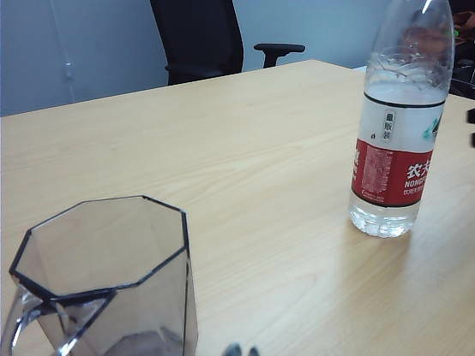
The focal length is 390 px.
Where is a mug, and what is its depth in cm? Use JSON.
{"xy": [103, 300], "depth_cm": 15.8}
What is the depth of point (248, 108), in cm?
67.2
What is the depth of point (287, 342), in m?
0.265
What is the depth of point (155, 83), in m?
1.919
